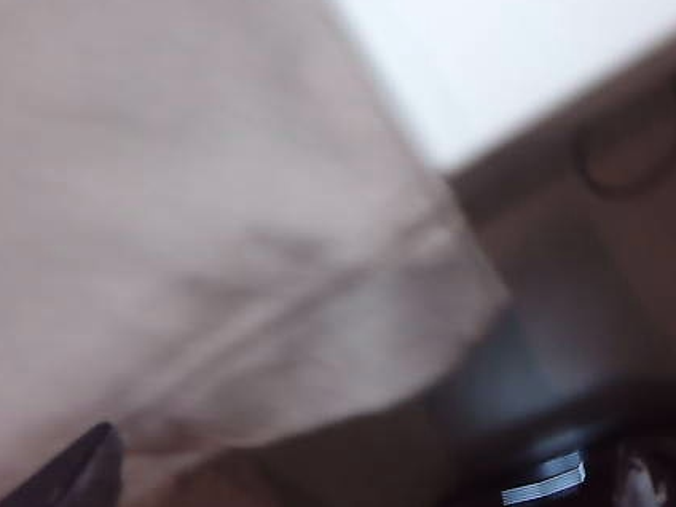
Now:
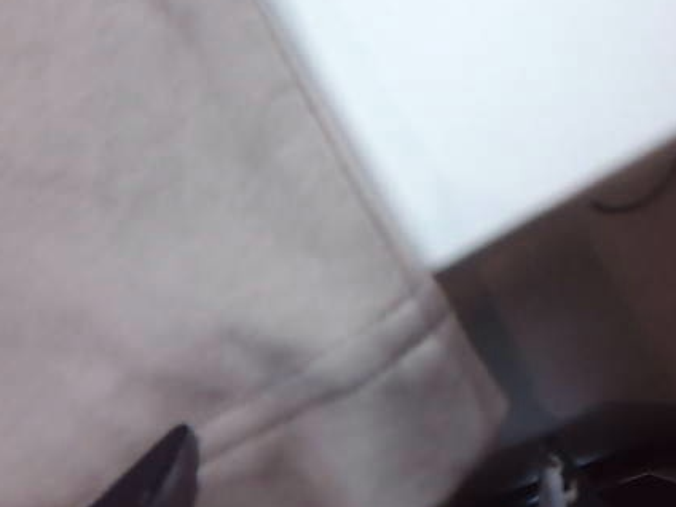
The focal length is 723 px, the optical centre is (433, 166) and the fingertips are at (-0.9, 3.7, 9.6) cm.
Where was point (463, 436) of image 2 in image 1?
[466, 312]
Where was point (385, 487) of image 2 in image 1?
[392, 358]
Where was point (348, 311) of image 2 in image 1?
[366, 204]
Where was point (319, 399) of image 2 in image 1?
[343, 288]
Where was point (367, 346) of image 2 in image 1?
[386, 236]
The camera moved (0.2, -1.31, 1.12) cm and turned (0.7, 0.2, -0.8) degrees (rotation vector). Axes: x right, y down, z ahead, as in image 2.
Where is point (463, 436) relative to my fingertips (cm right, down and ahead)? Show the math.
Same point in image 1: (466, 312)
Lens distortion: small
Without the rotation = (466, 312) rotated by (-0.7, -0.2, 0.8) degrees = (461, 322)
Disparity in y = 322 − 436 = -114 px
Pixels from centre = 322 − 166 = 156 px
Depth = (focal length × move down − pixels from centre × move ahead) ÷ disparity = (723 × (-1.31) − 156 × 1.12) ÷ (-114) = (-947.13 − 174.72) ÷ (-114) = -1121.85 ÷ (-114) = 9.8 cm
Right of the camera = (x − centre x) × depth ÷ focal length = (463 − 433) × 9.8 ÷ 723 = 0.4 cm
Down from the camera = (y − centre y) × depth ÷ focal length = (436 − 166) × 9.8 ÷ 723 = 3.7 cm
From the fingertips = (right, down, depth) − fingertips = (0.4, 3.7, 9.8) − (-0.9, 3.7, 9.6) = (1.3, 0.0, 0.2) cm
Between the fingers? yes
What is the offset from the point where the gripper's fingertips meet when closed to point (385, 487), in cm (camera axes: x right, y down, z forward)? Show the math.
Same point in image 1: (392, 358)
Lens distortion: small
Without the rotation = (392, 358) rotated by (-0.7, -0.2, 0.8) degrees = (387, 367)
Disparity in y = 367 − 487 = -120 px
Pixels from centre = 367 − 166 = 201 px
Depth = (focal length × move down − pixels from centre × move ahead) ÷ disparity = (723 × (-1.31) − 201 × 1.12) ÷ (-120) = (-947.13 − 225.12) ÷ (-120) = -1172.25 ÷ (-120) = 9.8 cm
Right of the camera = (x − centre x) × depth ÷ focal length = (385 − 433) × 9.8 ÷ 723 = -0.7 cm
Down from the camera = (y − centre y) × depth ÷ focal length = (487 − 166) × 9.8 ÷ 723 = 4.4 cm
From the fingertips = (right, down, depth) − fingertips = (-0.7, 4.4, 9.8) − (-0.9, 3.7, 9.6) = (0.2, 0.7, 0.2) cm
Between the fingers? yes
